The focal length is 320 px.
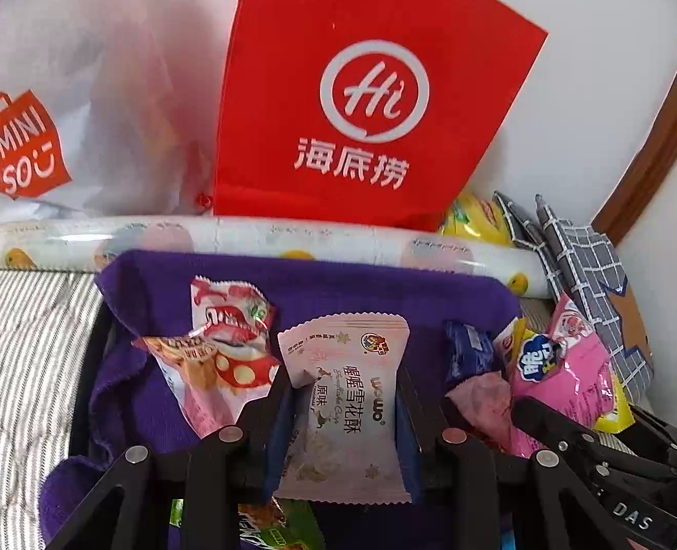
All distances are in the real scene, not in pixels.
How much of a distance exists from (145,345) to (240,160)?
0.171 m

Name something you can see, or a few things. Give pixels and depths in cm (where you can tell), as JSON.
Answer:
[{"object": "white MINISO plastic bag", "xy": [43, 114]}, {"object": "green packet", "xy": [285, 536], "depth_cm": 9.4}, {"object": "red paper bag", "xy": [362, 99], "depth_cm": 21.4}, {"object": "purple cloth", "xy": [326, 289], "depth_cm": 24.4}, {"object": "rolled printed sheet", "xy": [244, 243], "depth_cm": 22.0}, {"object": "pale pink snowflake-crisp packet", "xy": [344, 397], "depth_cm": 9.8}]

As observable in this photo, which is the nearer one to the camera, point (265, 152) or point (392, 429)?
point (392, 429)

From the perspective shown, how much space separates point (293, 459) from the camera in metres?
0.089

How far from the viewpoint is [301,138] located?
23.3 centimetres

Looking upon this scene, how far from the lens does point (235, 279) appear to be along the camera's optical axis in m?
0.220

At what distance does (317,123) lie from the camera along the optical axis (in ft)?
0.740

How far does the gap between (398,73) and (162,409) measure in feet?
0.908

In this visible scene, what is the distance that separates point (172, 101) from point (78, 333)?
20.3cm

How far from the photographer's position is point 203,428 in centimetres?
11.8

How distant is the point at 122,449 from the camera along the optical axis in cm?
11.7

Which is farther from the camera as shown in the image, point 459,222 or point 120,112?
point 459,222

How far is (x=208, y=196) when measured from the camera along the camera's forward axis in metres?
0.307

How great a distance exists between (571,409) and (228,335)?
201mm

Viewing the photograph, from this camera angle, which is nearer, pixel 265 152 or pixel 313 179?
pixel 265 152

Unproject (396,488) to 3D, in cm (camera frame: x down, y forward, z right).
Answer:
(7.1, 8.8, 1.9)

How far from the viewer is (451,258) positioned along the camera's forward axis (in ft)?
0.912

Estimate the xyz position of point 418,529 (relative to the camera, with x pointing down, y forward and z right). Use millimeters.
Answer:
(151, 139, 48)
